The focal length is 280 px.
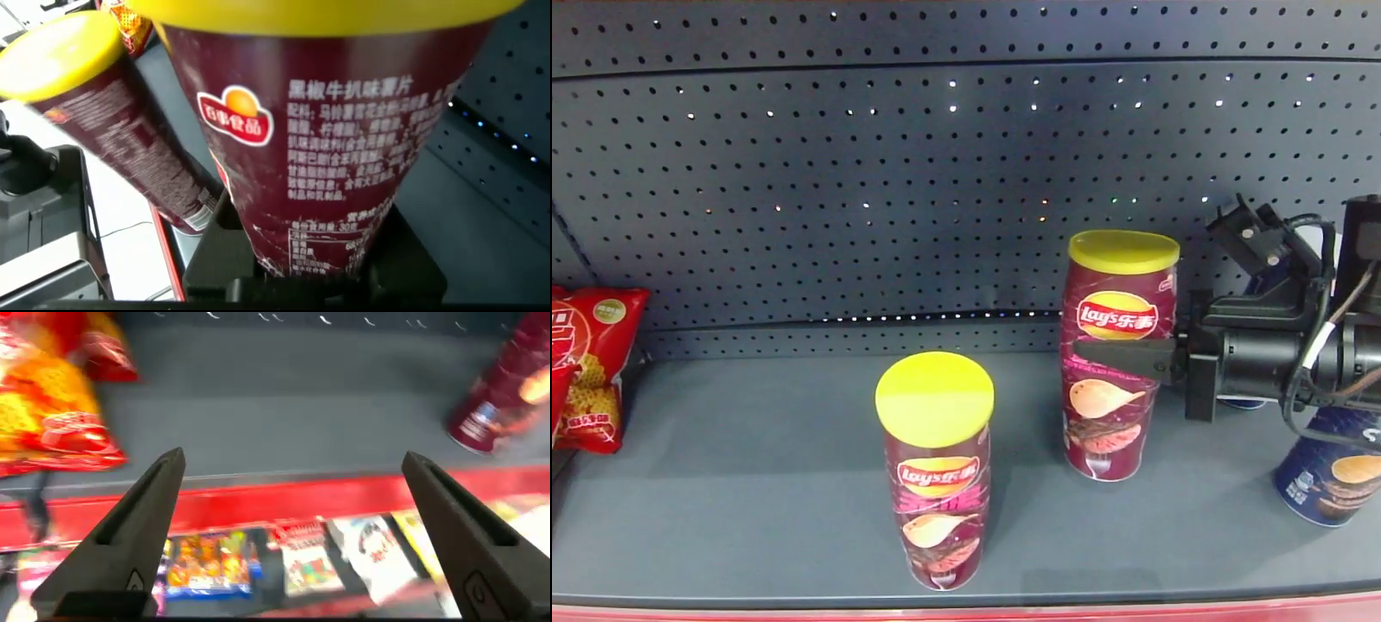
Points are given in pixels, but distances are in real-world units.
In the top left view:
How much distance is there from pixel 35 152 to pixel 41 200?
81 millimetres

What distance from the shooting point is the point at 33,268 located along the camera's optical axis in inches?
15.94

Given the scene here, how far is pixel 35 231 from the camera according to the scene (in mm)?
443

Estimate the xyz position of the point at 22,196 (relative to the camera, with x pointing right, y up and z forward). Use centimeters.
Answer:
(-42.9, -7.0, 47.6)

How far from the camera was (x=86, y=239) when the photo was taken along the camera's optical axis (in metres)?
0.437

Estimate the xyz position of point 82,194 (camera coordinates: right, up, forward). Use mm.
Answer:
(-334, -69, 488)

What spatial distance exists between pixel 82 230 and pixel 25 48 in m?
0.362

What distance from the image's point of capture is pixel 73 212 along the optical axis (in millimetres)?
460

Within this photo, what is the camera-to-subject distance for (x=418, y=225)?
264 millimetres

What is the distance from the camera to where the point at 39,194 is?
47.9cm

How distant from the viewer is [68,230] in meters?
0.440

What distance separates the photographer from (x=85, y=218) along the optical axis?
18.06 inches

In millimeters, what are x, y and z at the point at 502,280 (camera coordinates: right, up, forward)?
(183, -102, 227)

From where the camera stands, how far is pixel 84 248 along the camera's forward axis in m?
0.423
